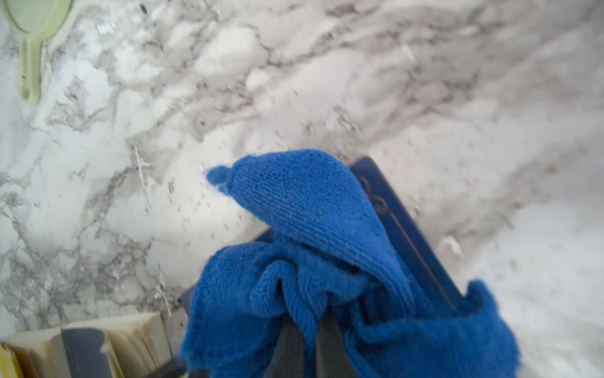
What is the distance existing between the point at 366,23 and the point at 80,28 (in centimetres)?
22.3

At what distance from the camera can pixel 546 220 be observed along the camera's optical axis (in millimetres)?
79

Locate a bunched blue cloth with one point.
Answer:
[310,209]

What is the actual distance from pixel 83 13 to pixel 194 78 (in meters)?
0.12

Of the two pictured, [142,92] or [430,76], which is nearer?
[430,76]

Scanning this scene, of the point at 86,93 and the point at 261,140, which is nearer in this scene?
the point at 261,140

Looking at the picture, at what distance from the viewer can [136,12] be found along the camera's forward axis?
0.476 feet

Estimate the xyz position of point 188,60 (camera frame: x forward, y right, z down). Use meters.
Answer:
(0.133, -0.072, -0.075)

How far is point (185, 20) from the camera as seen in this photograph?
0.430 feet

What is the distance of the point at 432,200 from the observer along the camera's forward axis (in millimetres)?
92

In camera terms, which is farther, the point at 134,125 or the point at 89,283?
the point at 89,283

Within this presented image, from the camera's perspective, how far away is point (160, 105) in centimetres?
14.3

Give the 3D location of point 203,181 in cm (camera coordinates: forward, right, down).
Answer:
(13.5, -6.3, -0.4)

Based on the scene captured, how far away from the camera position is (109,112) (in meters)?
0.16

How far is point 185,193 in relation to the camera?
0.14 meters

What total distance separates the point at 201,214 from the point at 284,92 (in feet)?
0.29

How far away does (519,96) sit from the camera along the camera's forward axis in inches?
3.15

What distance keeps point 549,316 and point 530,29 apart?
0.10 m
